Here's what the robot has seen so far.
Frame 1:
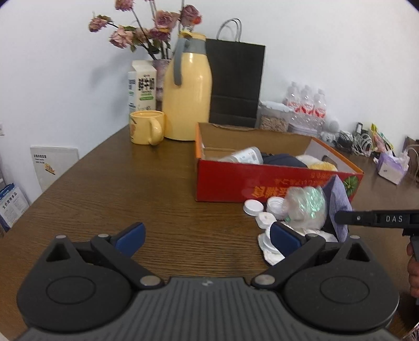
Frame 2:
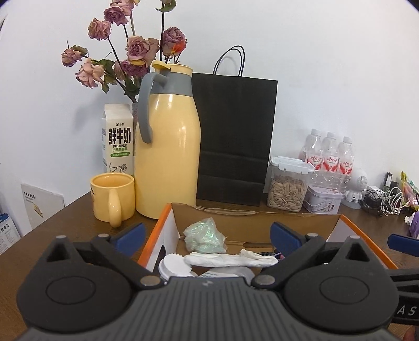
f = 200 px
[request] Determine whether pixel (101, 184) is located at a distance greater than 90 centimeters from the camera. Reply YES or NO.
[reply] NO.
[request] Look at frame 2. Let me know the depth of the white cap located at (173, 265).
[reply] About 21.6 centimeters.
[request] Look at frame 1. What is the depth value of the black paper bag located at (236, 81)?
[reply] About 59.9 centimeters.
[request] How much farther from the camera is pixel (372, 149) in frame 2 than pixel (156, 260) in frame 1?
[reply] 33.8 centimeters.
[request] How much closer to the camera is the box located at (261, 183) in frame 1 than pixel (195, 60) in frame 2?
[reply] 24.2 centimeters.
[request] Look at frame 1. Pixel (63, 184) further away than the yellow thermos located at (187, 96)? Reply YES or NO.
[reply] NO.
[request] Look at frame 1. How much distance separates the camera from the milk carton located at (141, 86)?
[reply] About 54.2 centimeters.
